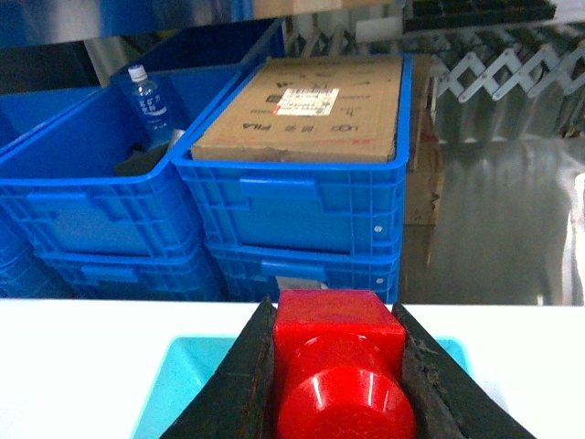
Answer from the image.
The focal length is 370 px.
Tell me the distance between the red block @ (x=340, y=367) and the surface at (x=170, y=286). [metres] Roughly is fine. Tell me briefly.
0.62 metres or so.
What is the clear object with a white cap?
It is a plastic bottle.
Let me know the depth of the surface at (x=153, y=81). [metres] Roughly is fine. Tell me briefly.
I'd say 0.77 metres.
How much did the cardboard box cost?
Can't tell from the photo.
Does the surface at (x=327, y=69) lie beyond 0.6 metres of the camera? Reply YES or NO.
YES
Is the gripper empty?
No, it is holding something red.
